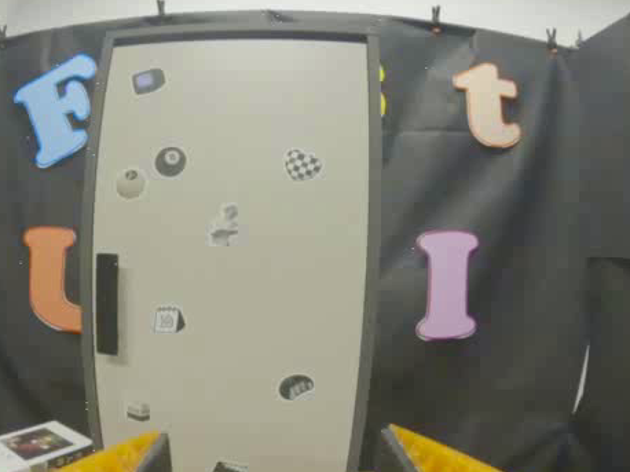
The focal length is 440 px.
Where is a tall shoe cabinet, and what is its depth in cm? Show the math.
Position in the image: (235, 285)
Edge pixels: (80, 278), (373, 289)
Span in the image = √((373 − 80)² + (289 − 278)²) = 293 px
Actual span ≈ 38.2 cm
Depth = focal length × actual span ÷ span in the image = 440 × 38.2 ÷ 293 = 57.4 cm
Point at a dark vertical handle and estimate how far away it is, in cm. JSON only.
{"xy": [109, 302], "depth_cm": 55.8}
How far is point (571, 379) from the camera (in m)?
0.97
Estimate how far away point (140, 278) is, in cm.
56.2
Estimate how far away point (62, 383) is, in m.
1.16
